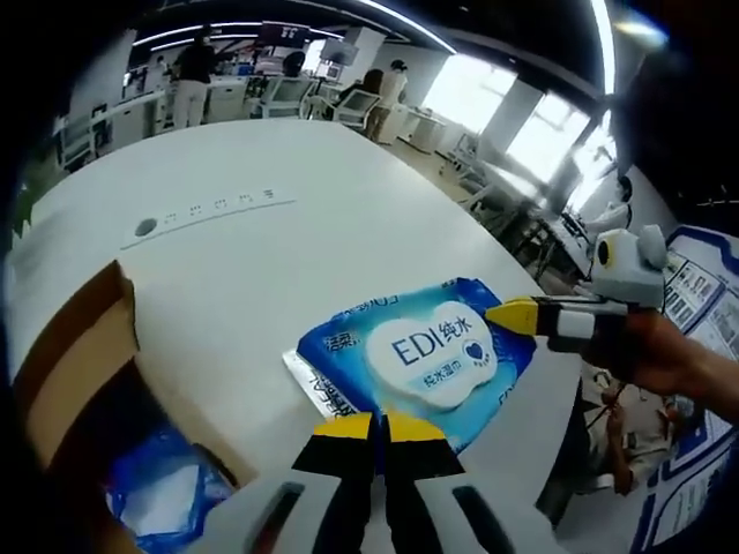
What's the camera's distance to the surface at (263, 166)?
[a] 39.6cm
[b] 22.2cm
a
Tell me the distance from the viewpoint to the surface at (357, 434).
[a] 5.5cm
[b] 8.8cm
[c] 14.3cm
b
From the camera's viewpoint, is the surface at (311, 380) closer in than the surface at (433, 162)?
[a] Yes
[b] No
a
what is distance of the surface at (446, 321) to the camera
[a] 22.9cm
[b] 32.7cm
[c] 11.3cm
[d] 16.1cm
d
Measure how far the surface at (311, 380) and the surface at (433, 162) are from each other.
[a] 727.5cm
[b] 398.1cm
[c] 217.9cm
b
